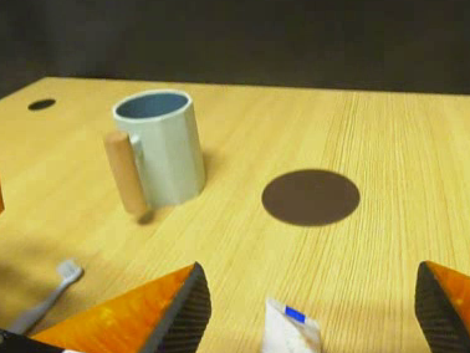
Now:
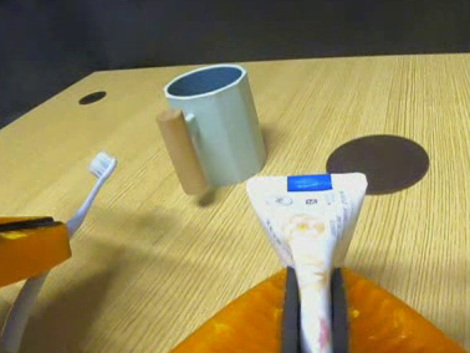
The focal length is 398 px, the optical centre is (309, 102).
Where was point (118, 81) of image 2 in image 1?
[69, 90]
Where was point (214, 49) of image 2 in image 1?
[166, 68]
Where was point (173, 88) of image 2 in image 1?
[121, 109]
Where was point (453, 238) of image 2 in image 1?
[374, 271]
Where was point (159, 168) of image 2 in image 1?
[102, 183]
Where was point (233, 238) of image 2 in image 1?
[169, 257]
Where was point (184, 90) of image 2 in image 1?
[132, 112]
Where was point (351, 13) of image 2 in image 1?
[300, 45]
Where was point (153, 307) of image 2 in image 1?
hidden
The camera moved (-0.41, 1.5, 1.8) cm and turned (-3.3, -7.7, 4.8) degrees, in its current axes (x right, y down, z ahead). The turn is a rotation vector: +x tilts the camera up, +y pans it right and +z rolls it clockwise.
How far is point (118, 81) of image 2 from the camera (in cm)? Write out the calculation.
In image 1: (69, 90)
Lens distortion: too large to triangulate
Depth ≈ 68.2 cm
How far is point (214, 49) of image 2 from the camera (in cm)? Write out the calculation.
In image 1: (166, 68)
Lens distortion: too large to triangulate
Depth ≈ 66.2 cm
